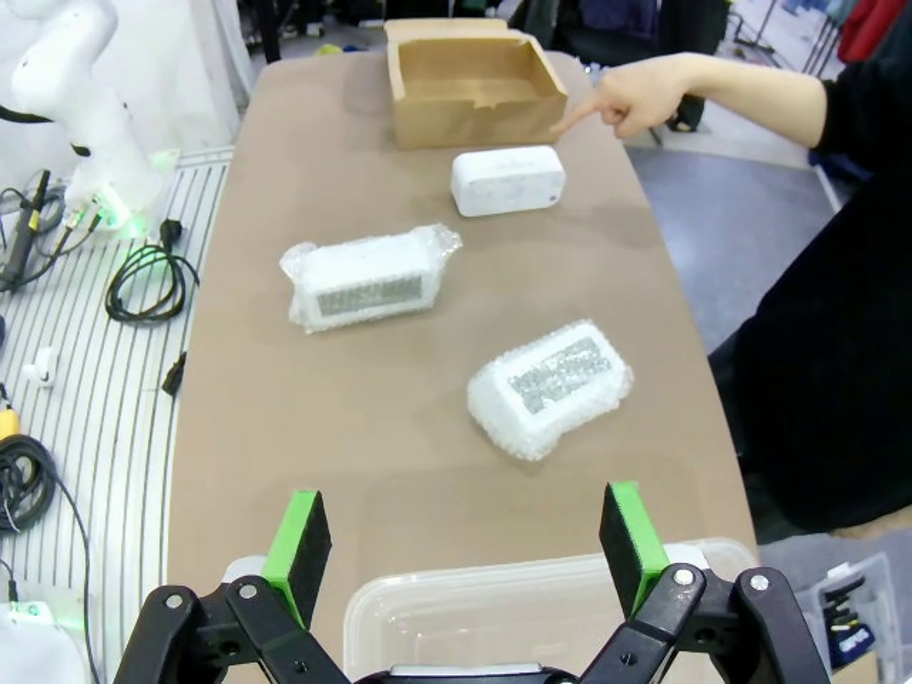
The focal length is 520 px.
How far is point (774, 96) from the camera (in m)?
0.463
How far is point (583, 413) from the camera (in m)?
0.461
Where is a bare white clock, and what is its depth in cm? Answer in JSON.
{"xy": [508, 180], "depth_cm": 59.7}
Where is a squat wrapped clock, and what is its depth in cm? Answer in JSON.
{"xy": [552, 382], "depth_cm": 46.8}
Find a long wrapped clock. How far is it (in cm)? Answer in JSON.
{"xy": [364, 277], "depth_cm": 49.9}
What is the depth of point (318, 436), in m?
0.496
